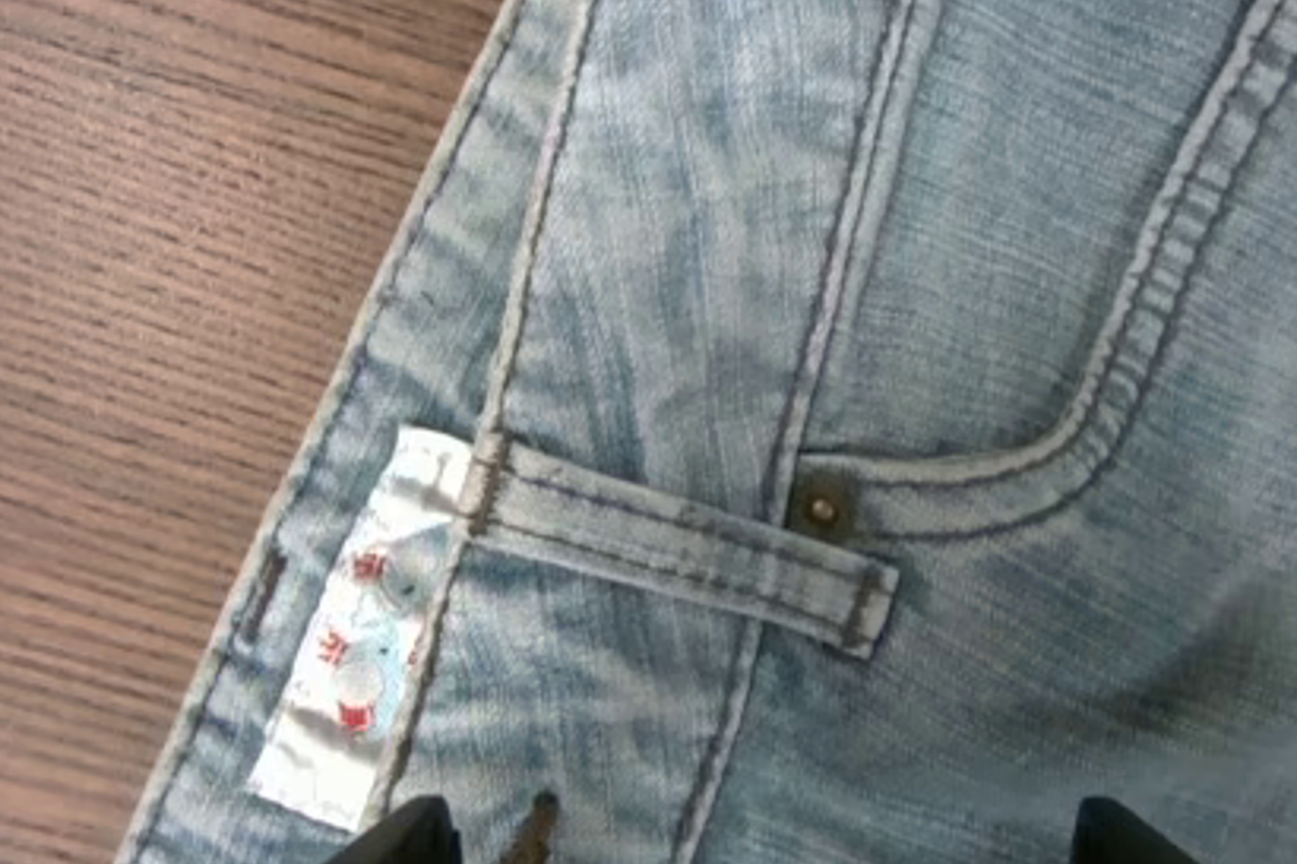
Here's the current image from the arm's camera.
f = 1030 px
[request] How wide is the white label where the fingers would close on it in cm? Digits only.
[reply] 1.3
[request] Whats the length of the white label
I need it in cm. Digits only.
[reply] 5.5
